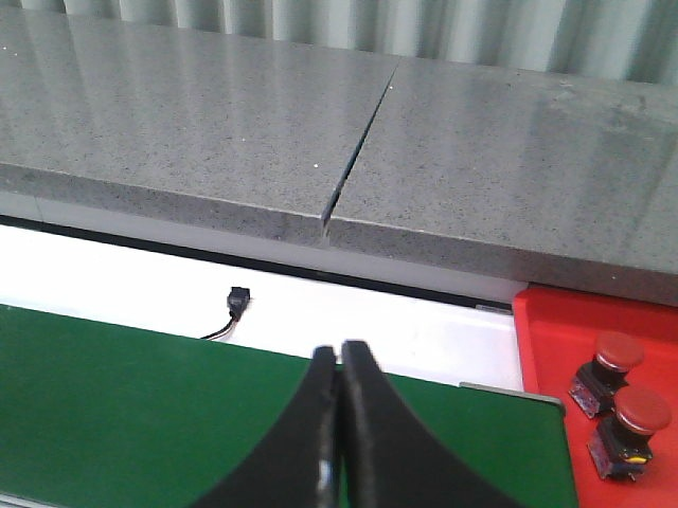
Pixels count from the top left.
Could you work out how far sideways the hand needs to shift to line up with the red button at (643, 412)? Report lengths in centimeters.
Right: 22.2 centimeters

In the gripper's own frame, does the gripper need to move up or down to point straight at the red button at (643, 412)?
Down

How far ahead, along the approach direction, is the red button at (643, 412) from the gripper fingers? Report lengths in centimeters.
~22.2 centimeters

